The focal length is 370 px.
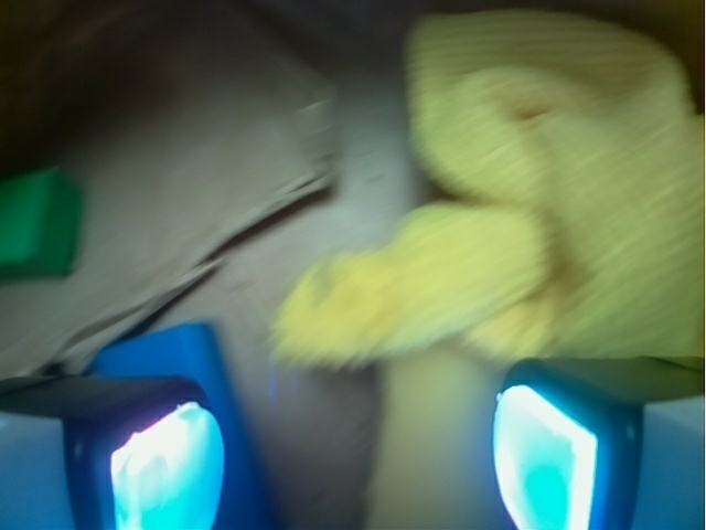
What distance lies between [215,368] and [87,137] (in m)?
0.090

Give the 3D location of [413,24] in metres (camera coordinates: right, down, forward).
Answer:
(0.021, -0.066, 0.094)

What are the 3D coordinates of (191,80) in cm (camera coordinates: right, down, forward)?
(-4.6, -6.1, 11.3)

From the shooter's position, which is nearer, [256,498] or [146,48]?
[256,498]

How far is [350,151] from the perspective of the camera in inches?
3.99

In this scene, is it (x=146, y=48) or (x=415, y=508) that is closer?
(x=415, y=508)

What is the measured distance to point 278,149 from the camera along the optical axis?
10.4 centimetres

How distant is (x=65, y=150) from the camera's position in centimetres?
11.4

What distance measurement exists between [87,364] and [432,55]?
12.0 cm

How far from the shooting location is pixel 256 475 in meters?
0.087

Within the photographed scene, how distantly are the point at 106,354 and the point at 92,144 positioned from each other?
72 millimetres

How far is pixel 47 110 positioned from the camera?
118 millimetres

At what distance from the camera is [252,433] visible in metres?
0.094

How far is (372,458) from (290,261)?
5.5cm

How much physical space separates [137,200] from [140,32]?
63 millimetres

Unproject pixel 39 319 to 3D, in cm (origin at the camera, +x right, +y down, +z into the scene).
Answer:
(-9.0, 1.5, 10.4)

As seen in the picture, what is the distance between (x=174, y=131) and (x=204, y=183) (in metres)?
0.021

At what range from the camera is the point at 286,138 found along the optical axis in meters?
0.105

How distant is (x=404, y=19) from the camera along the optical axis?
0.314 feet

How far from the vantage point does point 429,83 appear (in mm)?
85
